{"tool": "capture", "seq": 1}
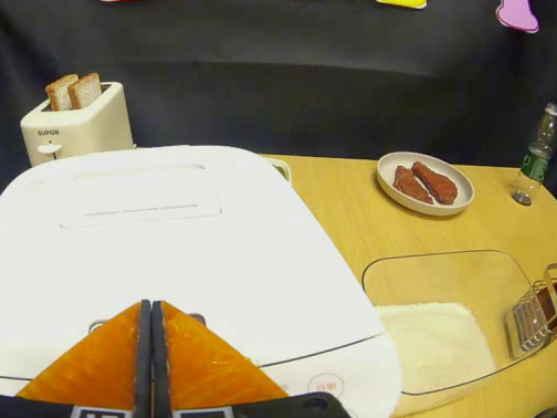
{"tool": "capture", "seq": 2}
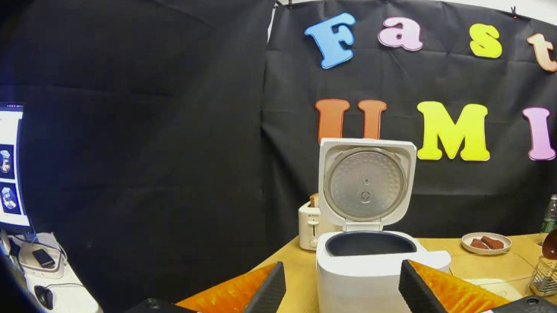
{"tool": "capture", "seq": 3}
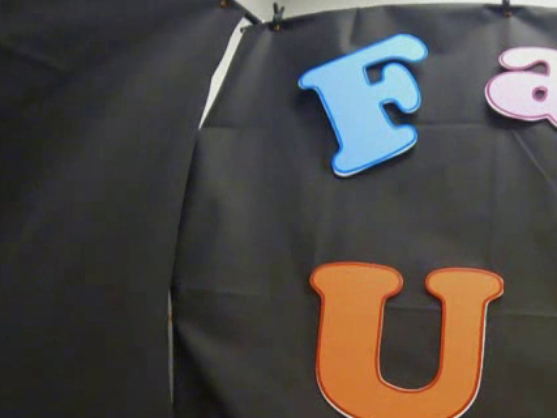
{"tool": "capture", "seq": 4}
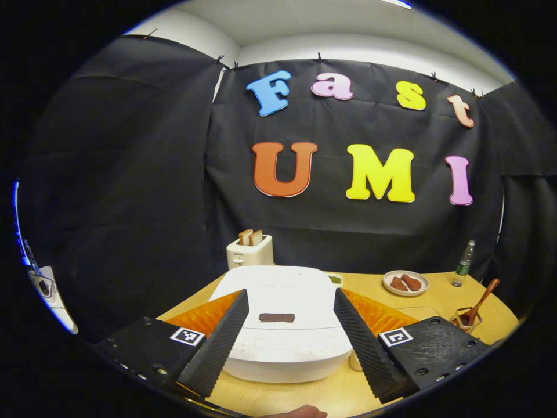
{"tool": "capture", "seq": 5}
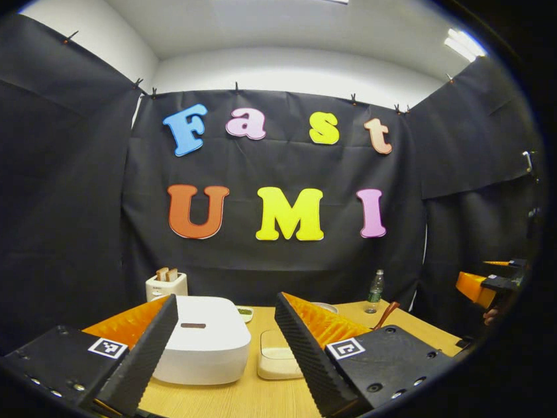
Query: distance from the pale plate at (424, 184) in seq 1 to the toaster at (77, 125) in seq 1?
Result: Around 0.603 m, point to point.
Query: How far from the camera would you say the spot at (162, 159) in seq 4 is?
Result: About 0.693 m from the camera.
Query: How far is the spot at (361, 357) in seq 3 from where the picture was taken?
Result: Roughly 0.633 m from the viewpoint.
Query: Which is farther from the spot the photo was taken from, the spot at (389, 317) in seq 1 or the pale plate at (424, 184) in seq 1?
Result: The pale plate at (424, 184) in seq 1 is farther.
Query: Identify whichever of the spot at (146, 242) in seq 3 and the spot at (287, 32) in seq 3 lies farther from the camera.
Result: It would be the spot at (287, 32) in seq 3.
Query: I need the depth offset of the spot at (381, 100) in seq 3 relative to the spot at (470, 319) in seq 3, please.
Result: 0.221 m farther.
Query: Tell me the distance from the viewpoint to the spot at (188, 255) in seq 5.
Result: That's 0.952 m.
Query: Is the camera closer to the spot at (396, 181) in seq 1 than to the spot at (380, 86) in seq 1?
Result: yes
